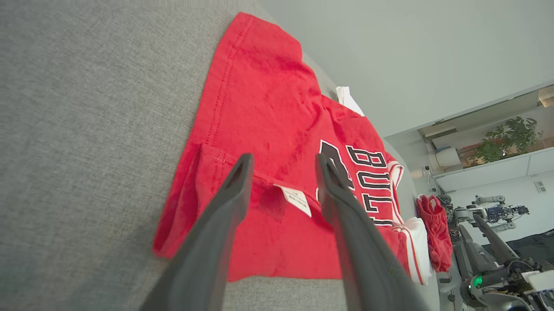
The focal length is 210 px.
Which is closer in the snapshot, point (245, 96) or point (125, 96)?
point (125, 96)

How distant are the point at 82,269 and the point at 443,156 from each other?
16.480ft

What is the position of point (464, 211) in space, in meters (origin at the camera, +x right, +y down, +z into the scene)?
(2.182, 0.722, 2.382)

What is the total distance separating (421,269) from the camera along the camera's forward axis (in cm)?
29.6

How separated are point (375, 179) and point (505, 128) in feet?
15.909

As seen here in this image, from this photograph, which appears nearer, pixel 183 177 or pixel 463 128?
pixel 183 177

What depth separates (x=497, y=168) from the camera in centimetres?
255.9

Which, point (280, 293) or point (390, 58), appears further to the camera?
point (390, 58)

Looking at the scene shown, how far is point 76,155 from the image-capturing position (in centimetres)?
9.7

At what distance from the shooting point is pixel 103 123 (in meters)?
0.107

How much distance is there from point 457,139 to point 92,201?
5.020m

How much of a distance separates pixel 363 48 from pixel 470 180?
332.3cm

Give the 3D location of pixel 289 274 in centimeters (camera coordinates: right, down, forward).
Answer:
(1.0, 9.7, 16.3)

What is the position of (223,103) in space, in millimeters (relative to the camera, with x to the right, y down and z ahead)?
(-41, -36, 163)

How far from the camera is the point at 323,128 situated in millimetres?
242

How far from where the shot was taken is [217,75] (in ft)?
0.550

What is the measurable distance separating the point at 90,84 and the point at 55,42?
2.7cm

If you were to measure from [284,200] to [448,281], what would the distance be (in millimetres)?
2477

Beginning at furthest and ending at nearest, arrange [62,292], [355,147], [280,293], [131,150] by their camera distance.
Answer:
[355,147], [280,293], [131,150], [62,292]

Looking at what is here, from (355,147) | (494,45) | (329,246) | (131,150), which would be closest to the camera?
(131,150)

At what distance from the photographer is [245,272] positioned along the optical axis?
0.440ft

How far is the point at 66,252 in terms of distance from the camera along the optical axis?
0.285 feet

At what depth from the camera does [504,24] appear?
537 mm
